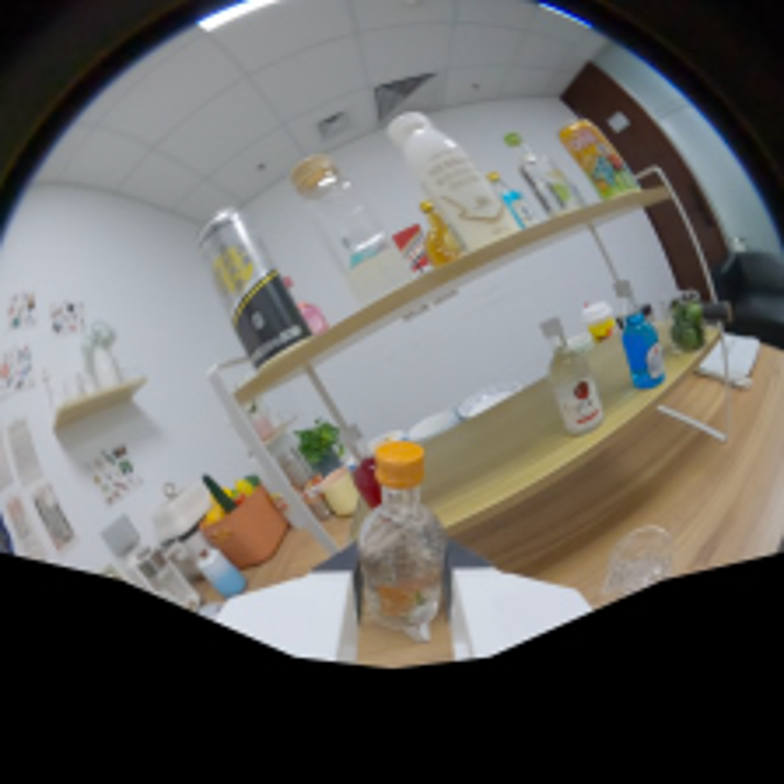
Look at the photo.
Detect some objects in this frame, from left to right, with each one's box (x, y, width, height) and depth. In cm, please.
- blue bottle: [196, 550, 49, 48]; 49.4 cm
- black and silver can: [200, 210, 112, 158]; 20.4 cm
- brown basket: [200, 486, 90, 81]; 60.7 cm
- green potted plant: [294, 420, 49, 56]; 142.1 cm
- white plastic bottle: [388, 112, 130, 140]; 18.5 cm
- clear glass liquor bottle: [504, 133, 80, 84]; 18.2 cm
- blue bottle: [623, 312, 42, 76]; 19.7 cm

